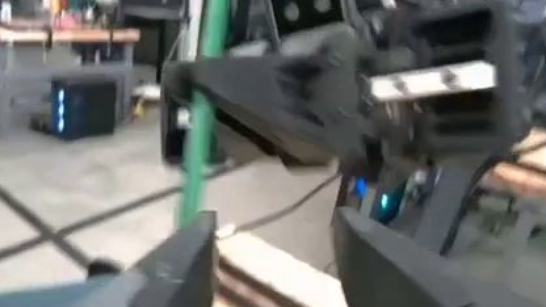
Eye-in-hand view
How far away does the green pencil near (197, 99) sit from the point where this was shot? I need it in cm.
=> 15.7 centimeters
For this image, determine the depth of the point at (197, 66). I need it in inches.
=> 5.9 inches
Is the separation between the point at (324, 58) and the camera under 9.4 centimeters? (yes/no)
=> No
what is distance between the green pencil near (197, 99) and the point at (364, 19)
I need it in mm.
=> 116 millimeters
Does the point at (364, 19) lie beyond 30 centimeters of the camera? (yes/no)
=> No
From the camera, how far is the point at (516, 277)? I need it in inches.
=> 95.6 inches
